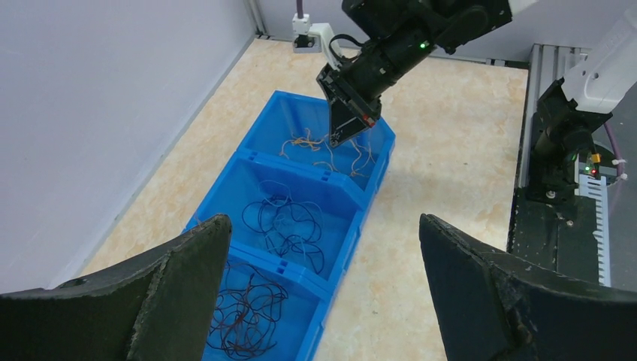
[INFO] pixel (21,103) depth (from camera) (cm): 49.4
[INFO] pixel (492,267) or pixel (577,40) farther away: pixel (577,40)
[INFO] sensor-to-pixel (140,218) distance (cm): 65.5
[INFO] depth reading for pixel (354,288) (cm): 51.5
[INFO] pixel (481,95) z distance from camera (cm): 68.2
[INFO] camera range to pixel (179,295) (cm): 9.8
